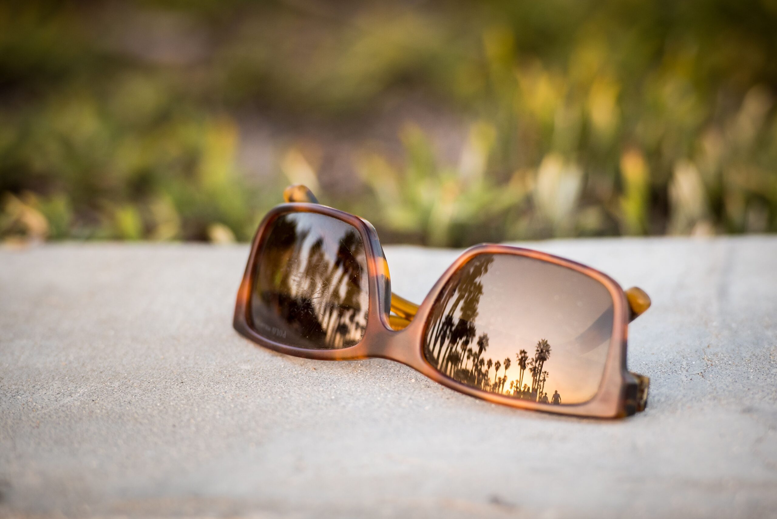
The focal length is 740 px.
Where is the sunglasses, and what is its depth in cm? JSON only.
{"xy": [458, 319], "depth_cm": 22.6}
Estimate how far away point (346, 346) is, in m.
0.238
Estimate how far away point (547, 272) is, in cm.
22.0
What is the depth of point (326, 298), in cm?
24.6
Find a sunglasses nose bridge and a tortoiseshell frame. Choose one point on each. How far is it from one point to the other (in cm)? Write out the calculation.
Sunglasses nose bridge: at (397, 345), depth ≈ 22.8 cm
Tortoiseshell frame: at (413, 332), depth ≈ 22.6 cm
Gap across the image ≈ 0.7 cm
Depth gap = 22.8 − 22.6 = 0.2 cm
Total distance = √(gap across the image² + depth gap²) = √(0.7² + 0.2²) = 0.7 cm
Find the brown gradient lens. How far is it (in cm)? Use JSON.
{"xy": [521, 329], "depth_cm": 21.9}
